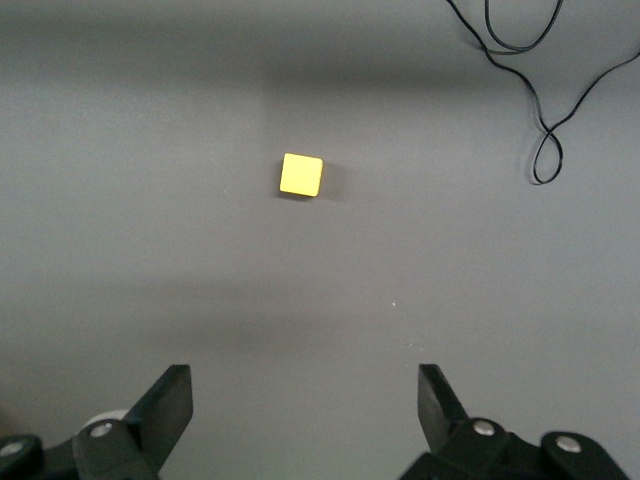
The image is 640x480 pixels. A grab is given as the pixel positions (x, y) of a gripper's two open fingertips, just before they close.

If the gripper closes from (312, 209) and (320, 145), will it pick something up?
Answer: Yes

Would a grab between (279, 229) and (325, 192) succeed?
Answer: No

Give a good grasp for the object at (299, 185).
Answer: [[278, 171], [327, 179]]

